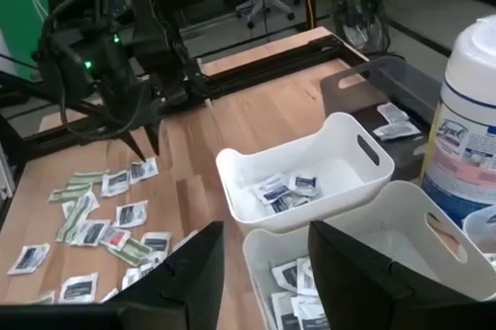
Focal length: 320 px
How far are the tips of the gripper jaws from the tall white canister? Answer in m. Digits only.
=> 0.265
